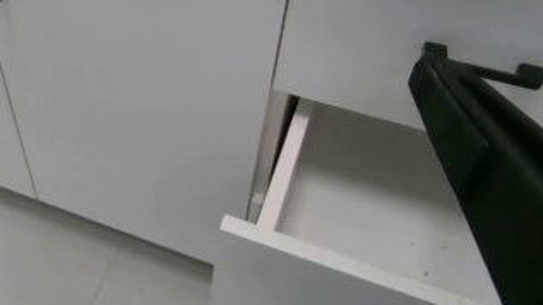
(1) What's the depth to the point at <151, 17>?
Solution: Around 60.1 centimetres.
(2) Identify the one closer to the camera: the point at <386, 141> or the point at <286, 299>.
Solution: The point at <286, 299>.
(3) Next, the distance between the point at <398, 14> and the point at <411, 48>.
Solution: Around 4.0 centimetres.
